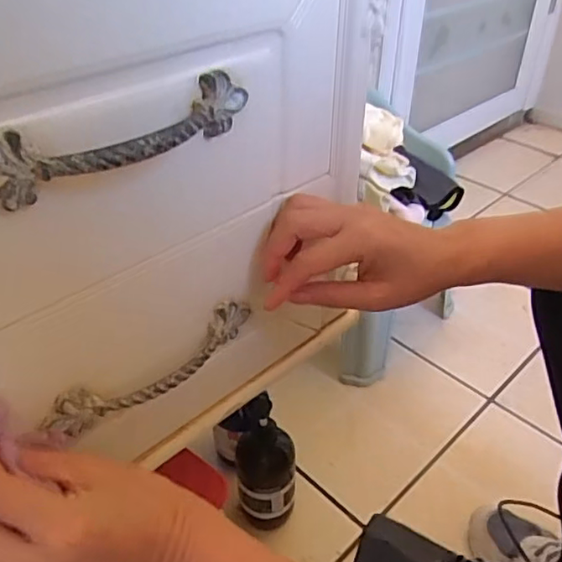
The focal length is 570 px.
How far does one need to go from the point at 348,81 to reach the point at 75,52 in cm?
21.2

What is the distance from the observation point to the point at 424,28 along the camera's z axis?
4.085ft

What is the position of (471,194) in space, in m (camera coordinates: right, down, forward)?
(0.477, -0.217, 1.437)

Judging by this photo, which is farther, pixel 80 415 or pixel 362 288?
pixel 362 288

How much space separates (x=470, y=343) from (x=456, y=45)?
29.15 inches

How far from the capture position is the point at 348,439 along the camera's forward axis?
0.856 meters

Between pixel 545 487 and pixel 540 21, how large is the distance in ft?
4.539

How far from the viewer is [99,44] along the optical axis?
0.267 m

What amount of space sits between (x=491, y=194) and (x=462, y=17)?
42.6 cm

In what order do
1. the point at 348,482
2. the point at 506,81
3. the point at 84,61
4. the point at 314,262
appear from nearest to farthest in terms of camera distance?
the point at 84,61, the point at 314,262, the point at 348,482, the point at 506,81

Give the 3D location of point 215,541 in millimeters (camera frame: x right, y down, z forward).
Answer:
(-35, 140, 309)

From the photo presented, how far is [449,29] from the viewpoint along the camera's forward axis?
131.1 cm

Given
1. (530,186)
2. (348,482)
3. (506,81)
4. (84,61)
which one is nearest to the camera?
(84,61)

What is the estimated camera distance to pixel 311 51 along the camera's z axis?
0.374 meters

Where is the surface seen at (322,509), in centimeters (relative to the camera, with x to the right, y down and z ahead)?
(5.5, 30.4, 76.5)

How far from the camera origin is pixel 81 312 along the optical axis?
329 millimetres

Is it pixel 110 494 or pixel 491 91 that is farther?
pixel 491 91

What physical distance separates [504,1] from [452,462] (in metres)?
1.215

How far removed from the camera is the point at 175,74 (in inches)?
12.01

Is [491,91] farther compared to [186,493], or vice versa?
[491,91]

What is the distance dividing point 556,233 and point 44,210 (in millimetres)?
335

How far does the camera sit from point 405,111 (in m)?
1.399

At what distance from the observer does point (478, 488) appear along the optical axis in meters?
0.787
